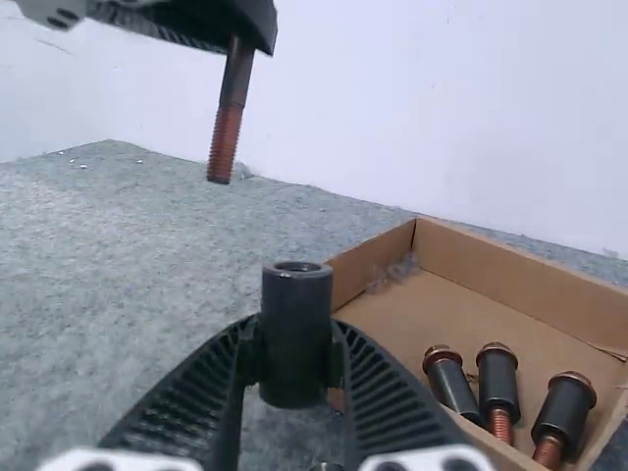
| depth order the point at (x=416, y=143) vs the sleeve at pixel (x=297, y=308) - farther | The point at (x=416, y=143). |
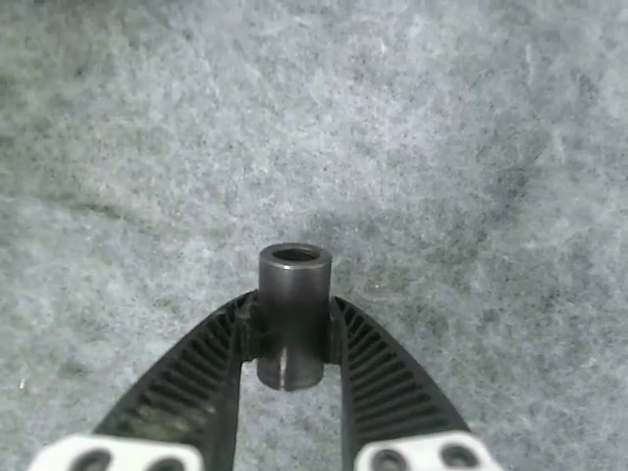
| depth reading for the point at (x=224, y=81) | 14 cm. |
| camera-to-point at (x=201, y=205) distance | 14 cm. |
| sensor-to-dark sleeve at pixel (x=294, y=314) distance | 12 cm. |
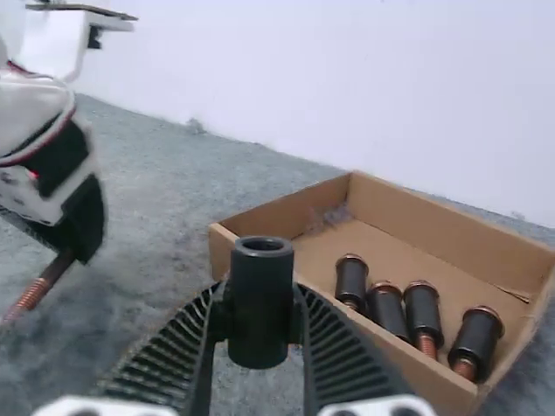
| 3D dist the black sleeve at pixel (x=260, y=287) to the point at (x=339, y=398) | 4 cm. |
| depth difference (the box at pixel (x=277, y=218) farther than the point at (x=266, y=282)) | 20 cm. |
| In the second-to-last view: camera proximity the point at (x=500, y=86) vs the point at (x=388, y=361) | The point at (x=388, y=361). |
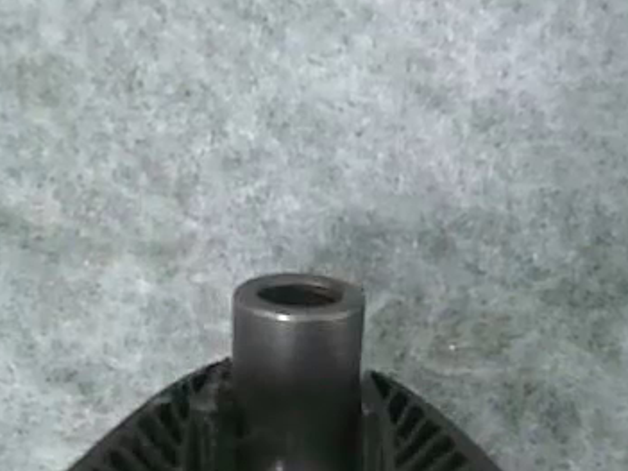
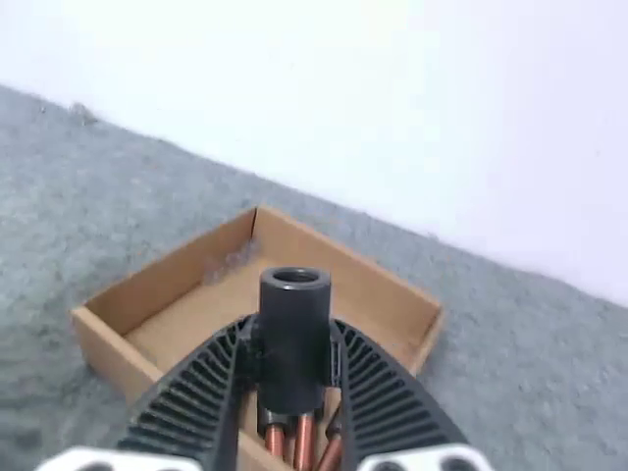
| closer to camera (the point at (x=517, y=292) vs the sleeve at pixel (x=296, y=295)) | The sleeve at pixel (x=296, y=295). |
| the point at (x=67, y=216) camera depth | 38 cm. |
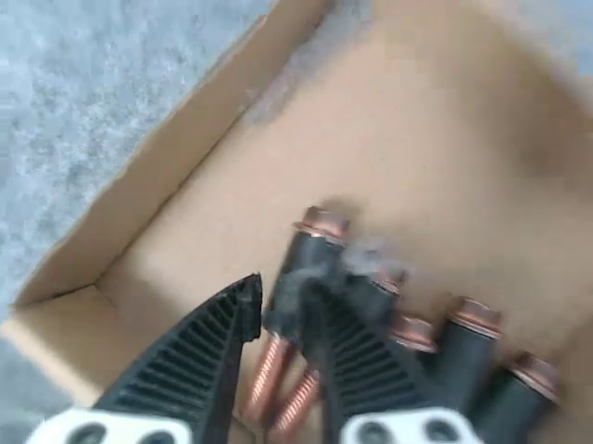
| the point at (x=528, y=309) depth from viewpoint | 20 cm. |
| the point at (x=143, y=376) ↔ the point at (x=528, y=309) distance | 18 cm. |
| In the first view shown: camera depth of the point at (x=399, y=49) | 44 cm. |
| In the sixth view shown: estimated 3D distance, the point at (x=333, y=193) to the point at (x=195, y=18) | 11 cm. |
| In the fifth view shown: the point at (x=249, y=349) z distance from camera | 11 cm. |
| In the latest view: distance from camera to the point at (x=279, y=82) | 20 cm. |
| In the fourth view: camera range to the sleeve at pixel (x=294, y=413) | 12 cm. |
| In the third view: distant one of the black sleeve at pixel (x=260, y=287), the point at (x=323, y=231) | The point at (x=323, y=231). |
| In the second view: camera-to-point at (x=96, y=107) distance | 14 cm. |
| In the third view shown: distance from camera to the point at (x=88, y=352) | 21 cm. |
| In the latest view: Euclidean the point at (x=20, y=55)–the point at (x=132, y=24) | 6 cm. |
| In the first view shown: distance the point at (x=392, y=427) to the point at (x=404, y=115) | 42 cm. |
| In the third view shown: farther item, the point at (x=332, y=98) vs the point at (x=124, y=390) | The point at (x=332, y=98). |
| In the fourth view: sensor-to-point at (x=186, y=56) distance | 15 cm. |
